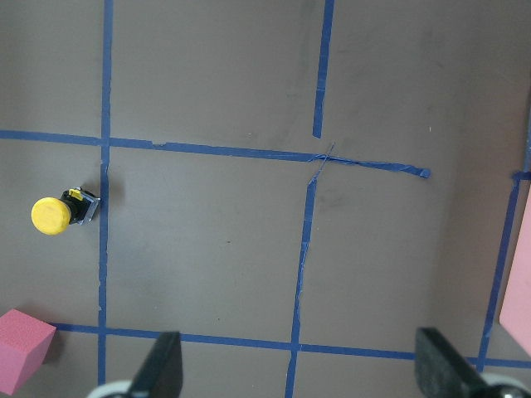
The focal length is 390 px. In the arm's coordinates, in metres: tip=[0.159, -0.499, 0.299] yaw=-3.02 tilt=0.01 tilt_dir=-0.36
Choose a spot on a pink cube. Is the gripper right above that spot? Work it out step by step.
Pink cube: at (26, 336)
Spot straight below the gripper: (281, 223)
Error right in the image ≈ -0.302 m
Error up in the image ≈ -0.124 m
Image right, in the arm's axes = (cos(yaw), sin(yaw)) = (cos(-3.02), sin(-3.02)) = (-0.993, -0.121)
Image up, in the arm's axes = (-sin(yaw), cos(yaw)) = (0.121, -0.993)
Move = error right × image right + error up × image up = -0.302 × (-0.993, -0.121) + (-0.124) × (0.121, -0.993) = (0.285, 0.160) m
New position = tip + move = (0.159, -0.499) + (0.285, 0.160) = (0.444, -0.339) m
Distance to move = √(0.285² + 0.160²) = 0.327 m
Lined up (within 0.02 m)? 0.327 ≥ 0.02, so no
